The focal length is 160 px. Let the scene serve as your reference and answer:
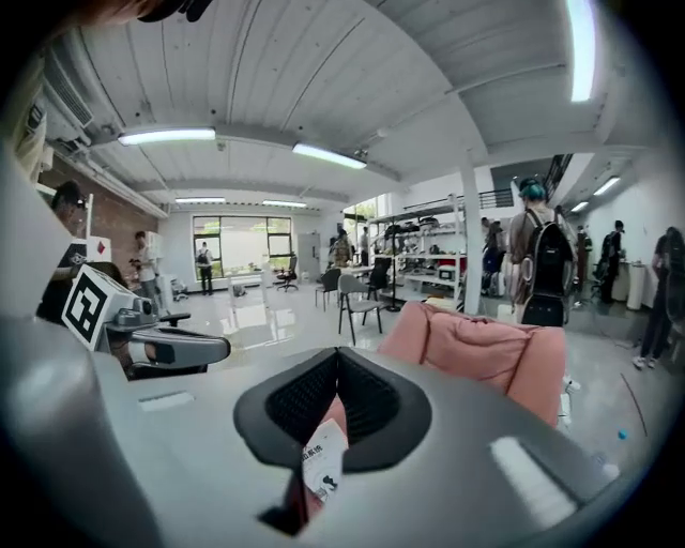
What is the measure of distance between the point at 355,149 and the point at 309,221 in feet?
11.396

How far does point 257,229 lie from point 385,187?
4.335 m

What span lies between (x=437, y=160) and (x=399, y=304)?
287.9 centimetres

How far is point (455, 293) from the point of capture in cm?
210.6

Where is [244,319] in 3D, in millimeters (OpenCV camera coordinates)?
(-1654, 873, 2535)

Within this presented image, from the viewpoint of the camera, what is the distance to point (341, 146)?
2258 millimetres

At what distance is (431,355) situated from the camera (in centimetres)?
53.5

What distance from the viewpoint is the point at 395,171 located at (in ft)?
10.133

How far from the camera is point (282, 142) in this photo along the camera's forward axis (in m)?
1.840

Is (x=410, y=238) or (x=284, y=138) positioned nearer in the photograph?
(x=284, y=138)

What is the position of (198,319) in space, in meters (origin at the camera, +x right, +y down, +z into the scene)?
(-2.594, 0.923, 2.369)

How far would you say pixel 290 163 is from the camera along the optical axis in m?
2.688

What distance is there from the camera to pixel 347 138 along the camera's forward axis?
2.060 meters

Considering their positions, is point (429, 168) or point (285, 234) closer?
point (429, 168)

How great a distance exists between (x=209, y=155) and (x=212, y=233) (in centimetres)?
336.2

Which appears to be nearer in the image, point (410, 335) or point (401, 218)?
point (410, 335)

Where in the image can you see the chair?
(486, 347)

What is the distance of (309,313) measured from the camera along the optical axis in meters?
2.863
